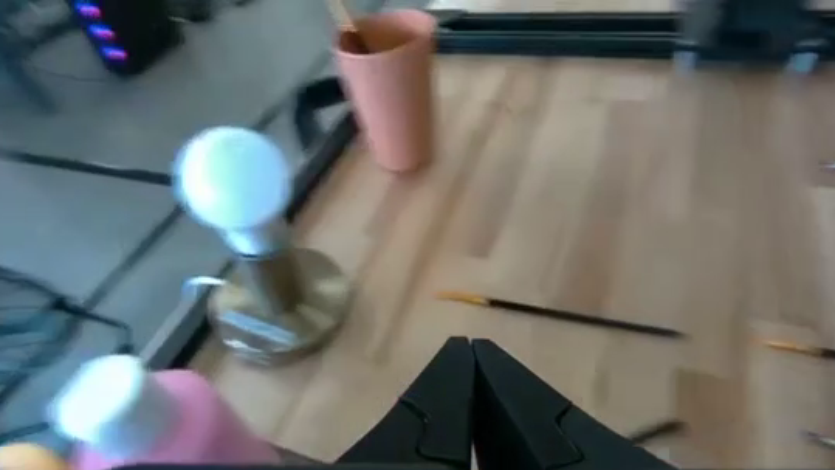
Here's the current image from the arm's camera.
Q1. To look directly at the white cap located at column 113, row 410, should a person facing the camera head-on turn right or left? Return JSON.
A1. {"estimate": "right"}

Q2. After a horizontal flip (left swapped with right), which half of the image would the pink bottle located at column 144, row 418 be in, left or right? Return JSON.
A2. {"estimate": "right"}

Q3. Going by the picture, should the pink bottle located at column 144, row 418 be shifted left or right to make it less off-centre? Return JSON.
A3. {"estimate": "right"}

